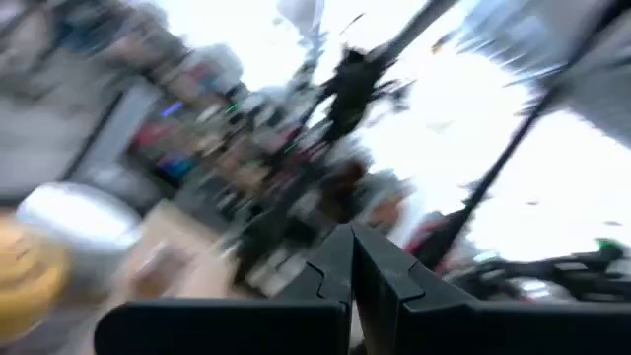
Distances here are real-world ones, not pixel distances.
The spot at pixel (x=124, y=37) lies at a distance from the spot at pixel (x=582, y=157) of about 4.76m.
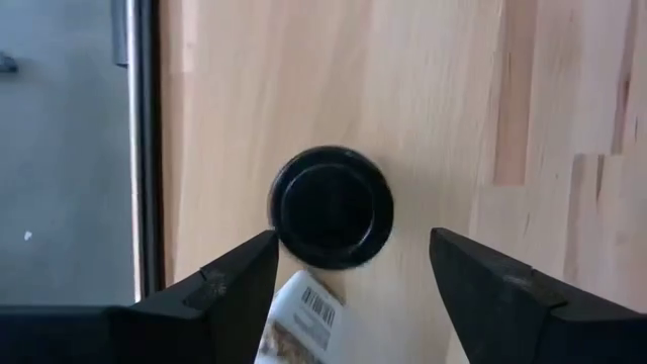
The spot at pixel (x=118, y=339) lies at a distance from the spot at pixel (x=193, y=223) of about 0.21m.
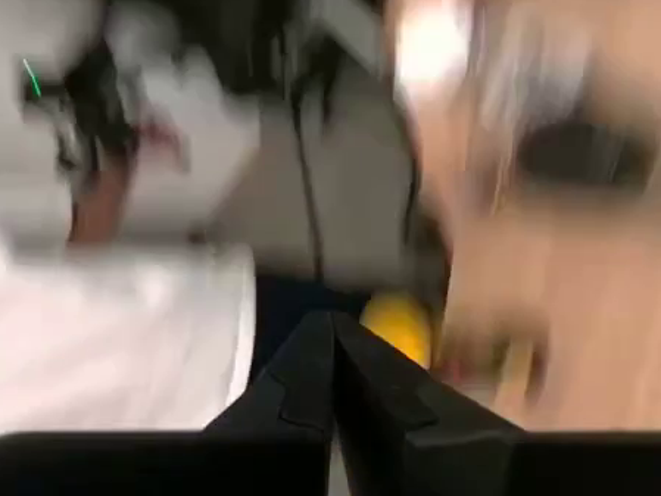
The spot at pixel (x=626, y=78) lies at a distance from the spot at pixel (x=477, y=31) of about 0.18m.
